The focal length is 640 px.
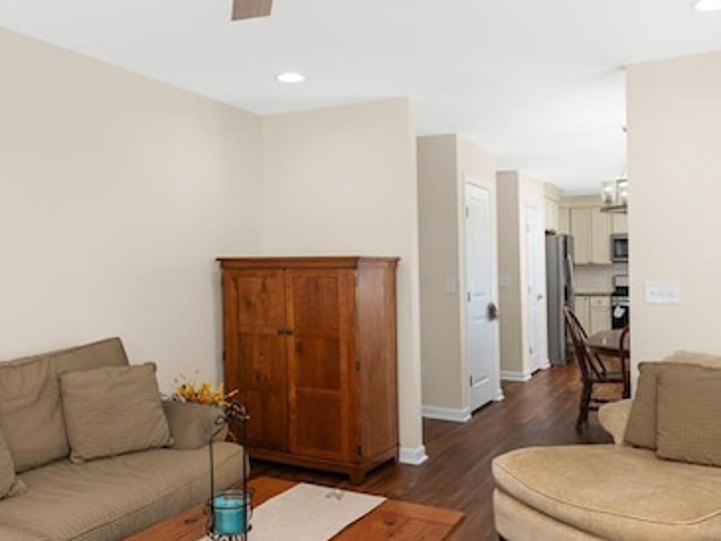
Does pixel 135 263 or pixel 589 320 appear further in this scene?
pixel 589 320

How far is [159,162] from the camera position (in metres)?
3.87

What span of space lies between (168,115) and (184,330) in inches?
53.1

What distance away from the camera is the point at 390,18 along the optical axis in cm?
297

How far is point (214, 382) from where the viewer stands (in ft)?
14.0

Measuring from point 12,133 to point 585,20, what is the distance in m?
2.75

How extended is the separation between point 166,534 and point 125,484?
0.58 meters

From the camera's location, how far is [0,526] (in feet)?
7.10

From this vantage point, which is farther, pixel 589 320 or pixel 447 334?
pixel 589 320

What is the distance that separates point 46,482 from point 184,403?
0.82 metres

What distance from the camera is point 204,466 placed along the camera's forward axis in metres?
2.79

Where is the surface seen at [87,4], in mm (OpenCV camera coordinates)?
(-1181, -1147, 2739)

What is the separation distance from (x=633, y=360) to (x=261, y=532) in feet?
8.24

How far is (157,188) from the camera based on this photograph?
386 cm

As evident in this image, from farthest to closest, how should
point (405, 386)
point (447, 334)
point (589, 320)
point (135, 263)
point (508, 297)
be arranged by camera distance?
point (589, 320)
point (508, 297)
point (447, 334)
point (405, 386)
point (135, 263)

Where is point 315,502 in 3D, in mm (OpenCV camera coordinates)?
(-165, 826, 2287)

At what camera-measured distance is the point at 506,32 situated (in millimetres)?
3168

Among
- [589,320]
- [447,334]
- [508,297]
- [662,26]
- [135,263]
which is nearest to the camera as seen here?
[662,26]

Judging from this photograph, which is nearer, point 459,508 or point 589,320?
point 459,508

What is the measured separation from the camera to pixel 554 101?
14.7 ft

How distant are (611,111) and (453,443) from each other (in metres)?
2.70

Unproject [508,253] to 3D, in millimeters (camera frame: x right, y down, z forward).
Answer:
(1639, -186, 7269)

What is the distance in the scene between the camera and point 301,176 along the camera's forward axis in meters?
4.69
